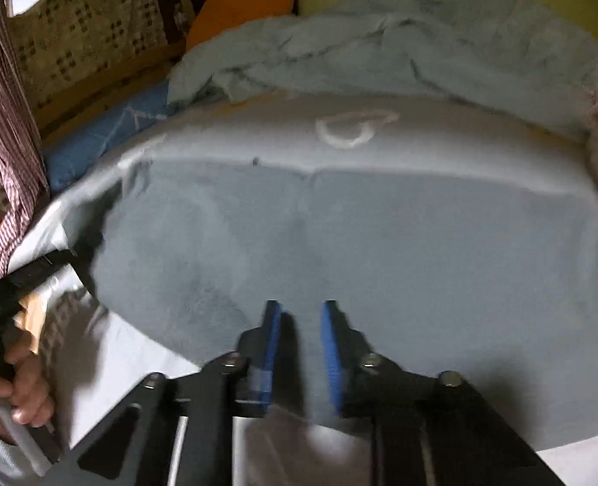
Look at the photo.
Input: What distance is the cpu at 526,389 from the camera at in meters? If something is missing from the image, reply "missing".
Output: missing
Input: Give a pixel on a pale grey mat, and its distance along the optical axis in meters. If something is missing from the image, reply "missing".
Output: 452,139, 0.268 metres
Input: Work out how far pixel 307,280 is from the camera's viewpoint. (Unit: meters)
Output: 0.151 metres.
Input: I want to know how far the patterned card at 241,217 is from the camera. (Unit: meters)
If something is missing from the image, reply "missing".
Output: missing
